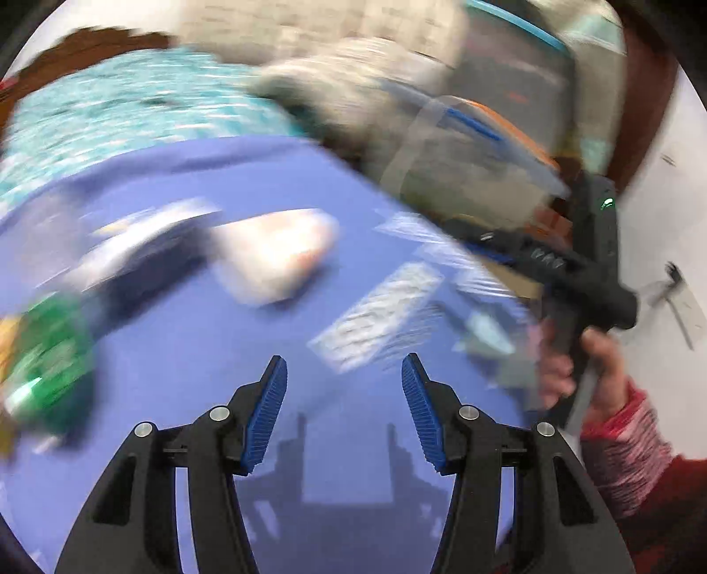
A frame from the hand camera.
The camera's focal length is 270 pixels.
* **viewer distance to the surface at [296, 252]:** 21.7 centimeters.
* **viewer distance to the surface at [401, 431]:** 18.2 centimeters.
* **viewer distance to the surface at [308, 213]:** 24.8 centimeters.
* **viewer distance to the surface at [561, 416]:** 15.0 centimeters.
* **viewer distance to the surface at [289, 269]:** 20.7 centimeters.
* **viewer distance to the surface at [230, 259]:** 22.0 centimeters.
